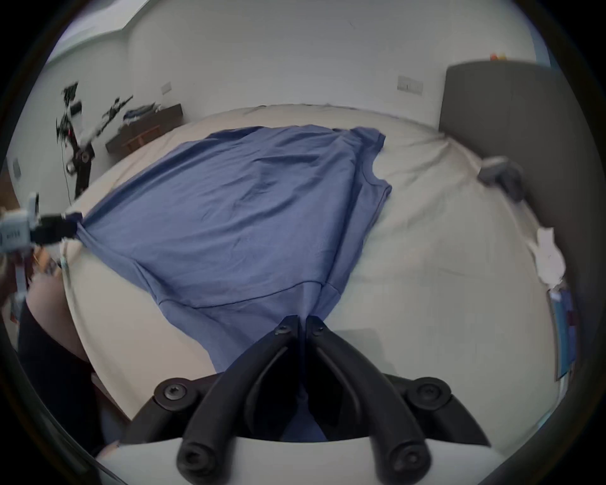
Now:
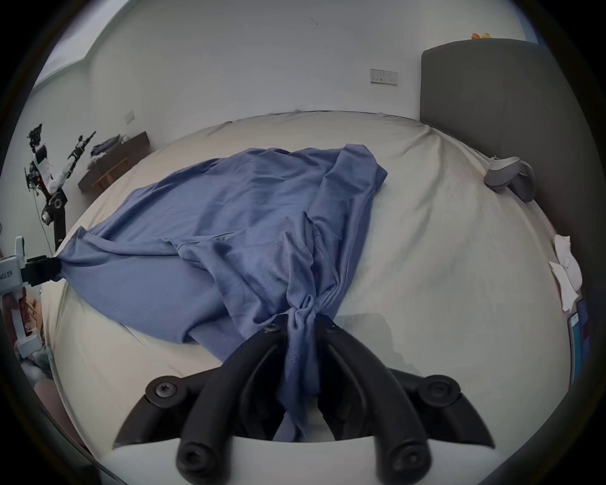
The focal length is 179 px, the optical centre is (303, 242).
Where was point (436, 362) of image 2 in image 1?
[410, 238]
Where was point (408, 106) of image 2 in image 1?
[429, 115]
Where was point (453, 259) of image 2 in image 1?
[427, 198]
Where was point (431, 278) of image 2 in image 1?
[409, 201]
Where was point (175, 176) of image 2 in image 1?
[226, 135]
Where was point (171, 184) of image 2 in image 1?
[221, 140]
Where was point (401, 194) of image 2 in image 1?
[398, 164]
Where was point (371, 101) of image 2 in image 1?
[396, 106]
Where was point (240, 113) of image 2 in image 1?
[274, 99]
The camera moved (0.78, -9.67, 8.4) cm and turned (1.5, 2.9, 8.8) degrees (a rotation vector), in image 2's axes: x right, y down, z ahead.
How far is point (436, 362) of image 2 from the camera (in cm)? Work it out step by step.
Match in image 1: (410, 238)
Lens distortion: too large to triangulate
Estimated depth ≈ 8.0 cm
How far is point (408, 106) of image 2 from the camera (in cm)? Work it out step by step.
Match in image 1: (429, 115)
Lens distortion: too large to triangulate
Estimated depth ≈ 79.0 cm
